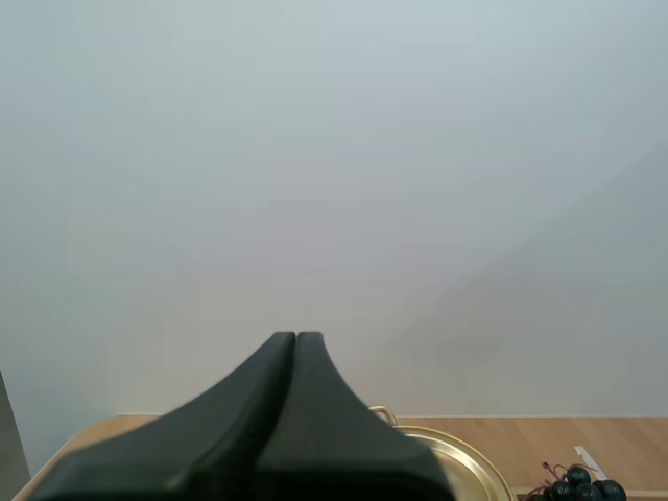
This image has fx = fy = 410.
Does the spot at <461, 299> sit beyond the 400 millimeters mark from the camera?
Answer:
Yep
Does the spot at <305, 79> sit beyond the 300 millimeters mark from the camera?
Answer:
Yep
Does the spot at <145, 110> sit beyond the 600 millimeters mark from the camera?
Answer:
Nope
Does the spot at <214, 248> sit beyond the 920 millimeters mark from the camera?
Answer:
Nope
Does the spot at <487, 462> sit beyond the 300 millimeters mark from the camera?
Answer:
Yep
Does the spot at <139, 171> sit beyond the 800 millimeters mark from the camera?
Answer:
Nope
